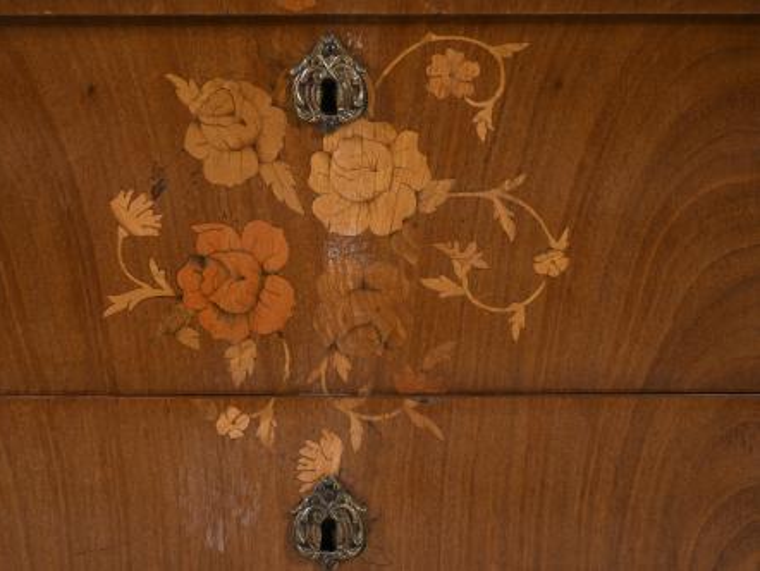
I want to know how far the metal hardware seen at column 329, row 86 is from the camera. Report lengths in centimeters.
~73.0 centimeters.
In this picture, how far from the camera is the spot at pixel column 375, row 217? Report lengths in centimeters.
~74.1 centimeters.
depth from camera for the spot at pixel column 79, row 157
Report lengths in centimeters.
~73.5 centimeters.
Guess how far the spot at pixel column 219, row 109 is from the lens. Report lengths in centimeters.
~73.2 centimeters.
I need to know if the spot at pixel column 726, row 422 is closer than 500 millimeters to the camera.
No.
